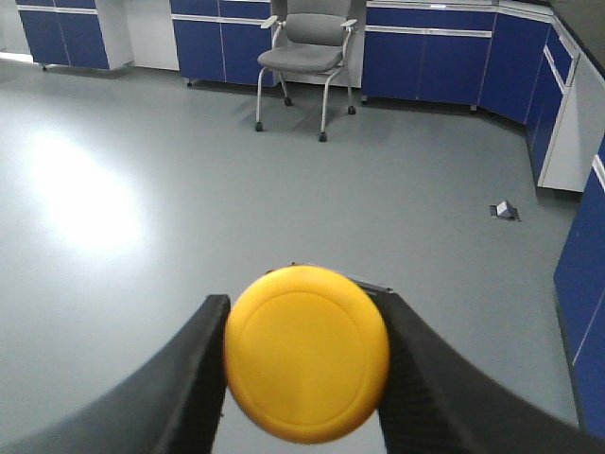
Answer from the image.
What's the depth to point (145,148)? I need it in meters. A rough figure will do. Approximately 2.81 meters.
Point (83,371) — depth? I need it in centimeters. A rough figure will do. The depth is 142 centimeters.
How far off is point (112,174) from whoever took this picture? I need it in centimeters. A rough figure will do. I'd estimate 253 centimeters.
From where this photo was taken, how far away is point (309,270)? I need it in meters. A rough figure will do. I'd say 0.11 meters.
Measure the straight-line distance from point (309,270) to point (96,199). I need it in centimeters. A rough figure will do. Best guess: 242 centimeters.
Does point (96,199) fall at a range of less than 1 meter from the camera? nope
